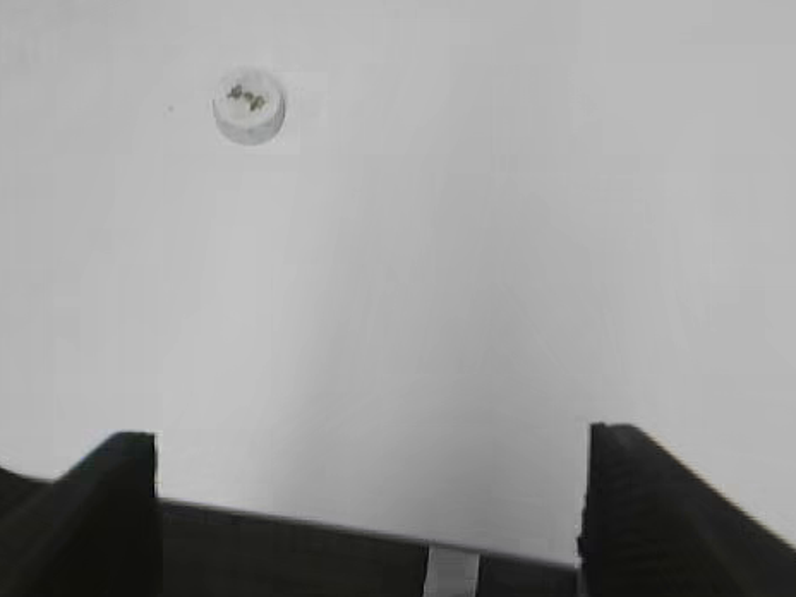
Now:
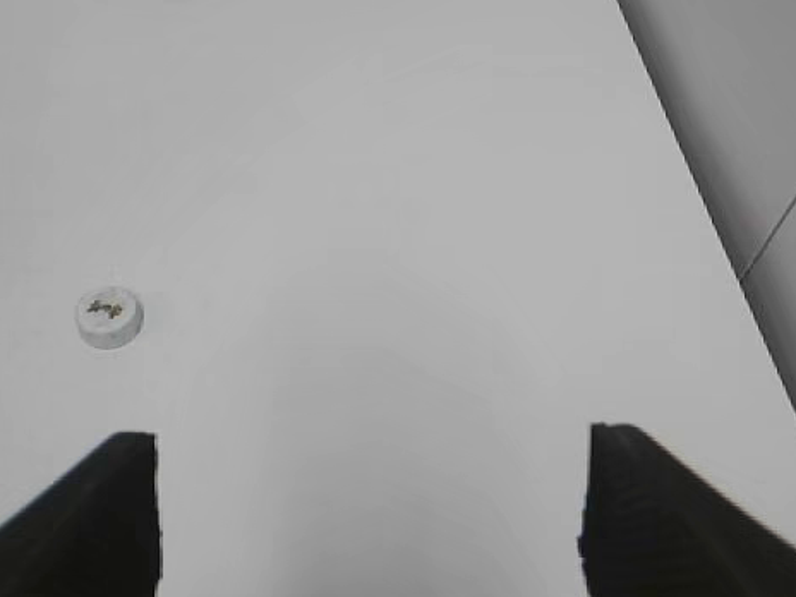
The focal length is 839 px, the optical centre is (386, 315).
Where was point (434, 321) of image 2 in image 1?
[603, 190]
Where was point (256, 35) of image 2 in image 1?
out of view
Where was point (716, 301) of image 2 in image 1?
out of view
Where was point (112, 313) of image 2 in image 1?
[253, 104]
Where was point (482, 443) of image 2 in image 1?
[623, 342]
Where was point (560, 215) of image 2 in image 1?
[783, 89]
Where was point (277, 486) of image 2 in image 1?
[392, 337]
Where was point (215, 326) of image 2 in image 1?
[359, 143]
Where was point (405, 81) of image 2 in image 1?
out of view
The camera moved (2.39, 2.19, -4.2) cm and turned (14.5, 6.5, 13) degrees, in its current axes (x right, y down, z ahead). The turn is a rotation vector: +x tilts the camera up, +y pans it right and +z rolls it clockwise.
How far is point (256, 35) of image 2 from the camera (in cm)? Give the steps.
Match in image 1: out of view, so can't triangulate
Depth by eye ≈ 54.2 cm
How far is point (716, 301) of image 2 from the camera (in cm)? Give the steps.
Match in image 1: out of view, so can't triangulate
Depth by eye ≈ 44.4 cm
